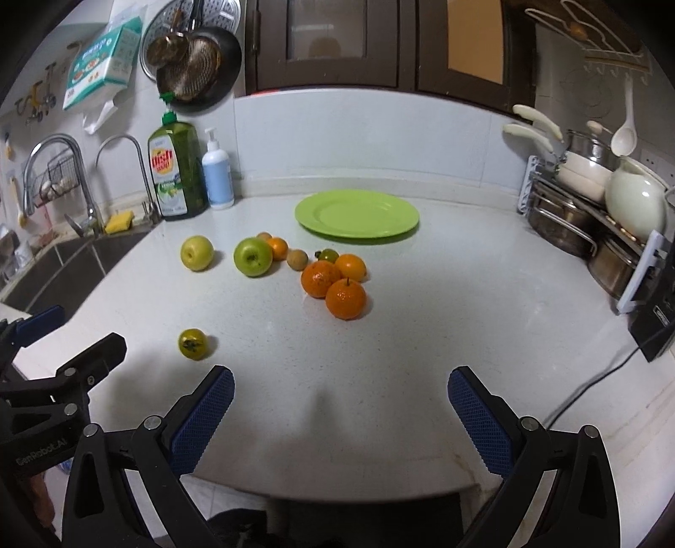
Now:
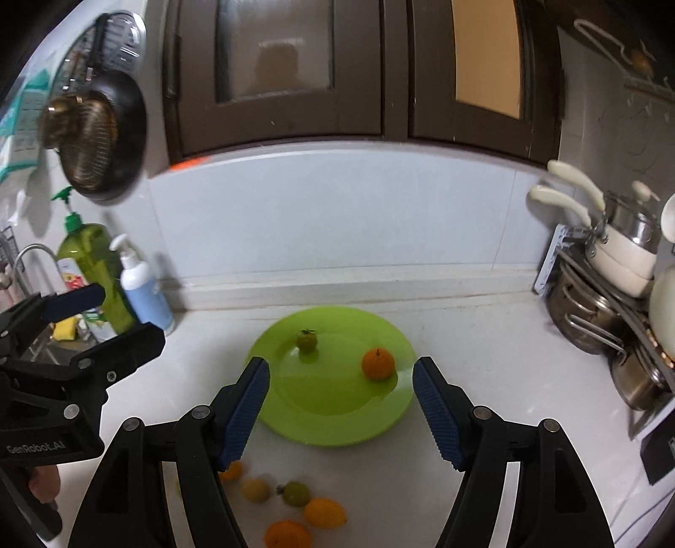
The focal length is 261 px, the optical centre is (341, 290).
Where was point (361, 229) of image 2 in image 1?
[381, 142]
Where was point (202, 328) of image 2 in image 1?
[257, 203]
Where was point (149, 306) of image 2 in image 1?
[220, 179]
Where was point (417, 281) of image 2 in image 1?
[421, 183]
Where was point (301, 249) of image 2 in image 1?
[338, 152]
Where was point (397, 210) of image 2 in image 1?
[405, 131]
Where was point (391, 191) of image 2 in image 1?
[401, 118]
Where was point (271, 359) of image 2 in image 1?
[314, 209]
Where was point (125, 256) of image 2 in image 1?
[210, 142]
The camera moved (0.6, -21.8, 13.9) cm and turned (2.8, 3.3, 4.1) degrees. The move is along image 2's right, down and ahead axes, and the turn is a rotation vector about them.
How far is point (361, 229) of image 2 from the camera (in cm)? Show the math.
Match in image 1: (381, 142)
Lens distortion: too large to triangulate
Depth by eye ≈ 38.7 cm
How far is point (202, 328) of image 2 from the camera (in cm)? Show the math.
Match in image 1: (257, 203)
Lens distortion: too large to triangulate
Depth by eye ≈ 39.8 cm
